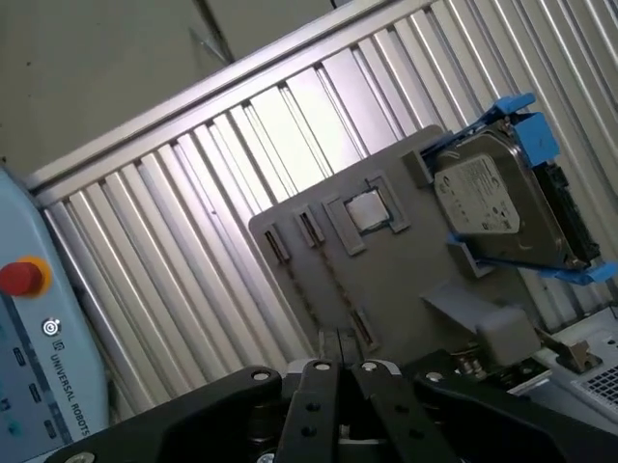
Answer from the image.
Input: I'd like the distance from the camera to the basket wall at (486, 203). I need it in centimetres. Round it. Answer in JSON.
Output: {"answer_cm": null}
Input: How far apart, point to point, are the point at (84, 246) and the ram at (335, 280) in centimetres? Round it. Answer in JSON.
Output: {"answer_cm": 25}
